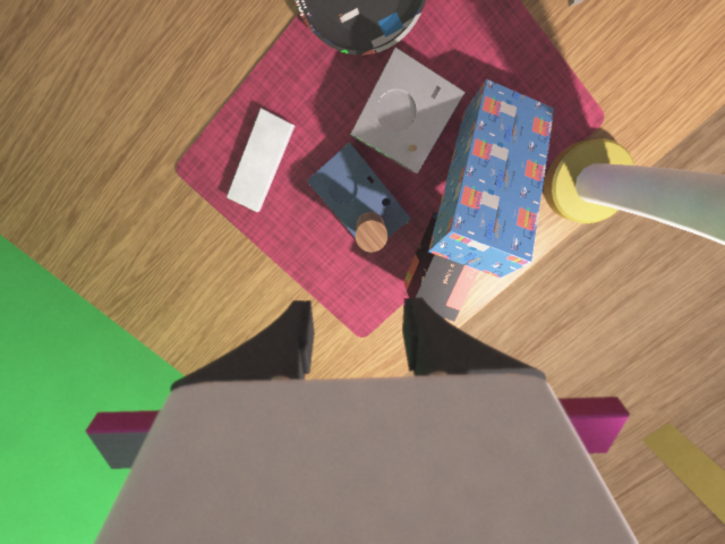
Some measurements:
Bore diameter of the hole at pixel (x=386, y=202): 1 cm
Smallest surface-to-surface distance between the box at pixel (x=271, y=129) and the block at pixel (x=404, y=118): 6 cm
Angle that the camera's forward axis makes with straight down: 17 deg
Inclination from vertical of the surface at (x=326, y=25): 62 deg
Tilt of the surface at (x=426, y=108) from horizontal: 0 deg
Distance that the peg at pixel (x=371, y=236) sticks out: 6 cm
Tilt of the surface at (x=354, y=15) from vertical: 90 deg
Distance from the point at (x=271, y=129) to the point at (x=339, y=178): 9 cm
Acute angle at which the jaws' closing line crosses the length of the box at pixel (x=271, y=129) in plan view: 62 deg
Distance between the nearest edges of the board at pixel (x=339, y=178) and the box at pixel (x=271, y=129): 4 cm
